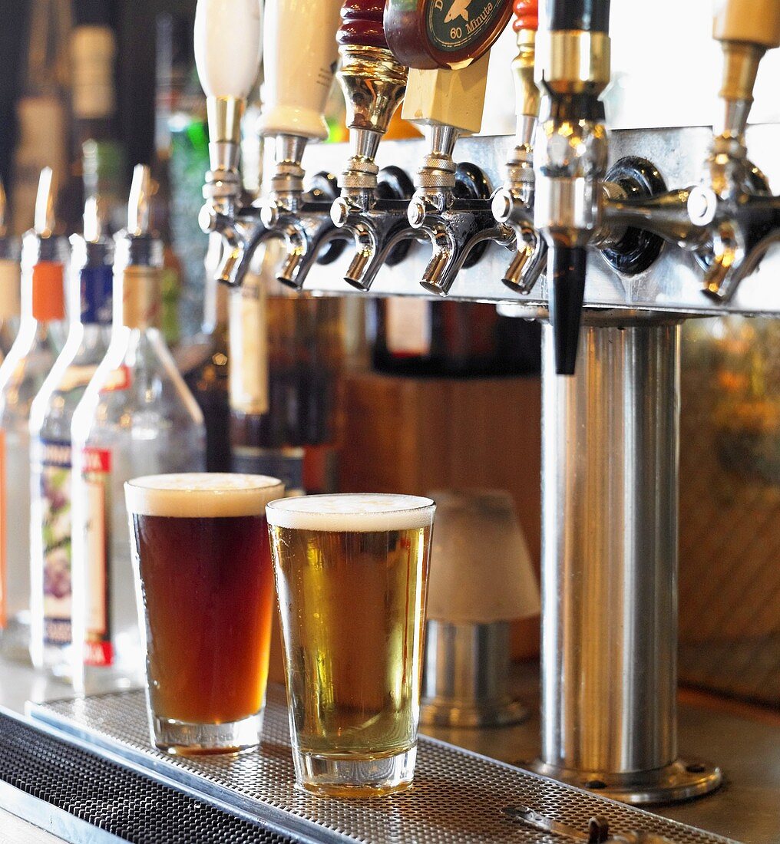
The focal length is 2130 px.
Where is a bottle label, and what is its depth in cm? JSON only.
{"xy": [97, 555], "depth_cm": 139.8}
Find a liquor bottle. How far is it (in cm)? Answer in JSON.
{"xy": [121, 452], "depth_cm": 141.1}
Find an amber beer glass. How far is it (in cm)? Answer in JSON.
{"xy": [352, 634], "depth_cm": 106.7}
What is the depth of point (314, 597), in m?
1.07
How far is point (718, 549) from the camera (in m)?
1.47
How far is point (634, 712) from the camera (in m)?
1.14
